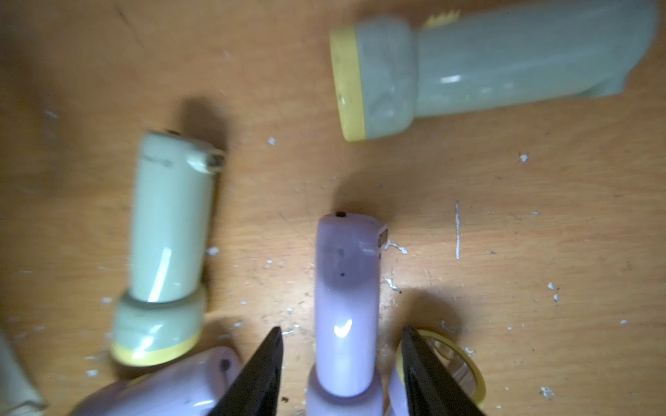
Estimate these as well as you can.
Between the lavender flashlight @ [346, 288] and the point at [373, 111], how far is it?
a) 17 cm
b) 8 cm
c) 36 cm
d) 79 cm
b) 8 cm
What is the range offset of the point at [523, 360] behind the point at [380, 115]?
a) 10 cm
b) 4 cm
c) 6 cm
d) 3 cm
b) 4 cm
Give me the range from the camera to the point at [373, 111].
a) 6 cm
b) 10 cm
c) 18 cm
b) 10 cm
Please determine how far apart the point at [359, 38] and the point at [523, 360] are.
a) 10 cm
b) 5 cm
c) 19 cm
d) 3 cm
c) 19 cm
For this photo, is the point at [302, 52] or the point at [359, 38] closer to the camera?
a) the point at [359, 38]
b) the point at [302, 52]
a) the point at [359, 38]
Give me the depth of the lavender flashlight @ [346, 288].
a) 4 cm
b) 11 cm
c) 6 cm
b) 11 cm
Please give distance of the point at [259, 390] from the point at [380, 115].
a) 10 cm
b) 20 cm
c) 37 cm
a) 10 cm
What's the depth of the point at [82, 173] in this frame?
a) 16 cm
b) 8 cm
a) 16 cm
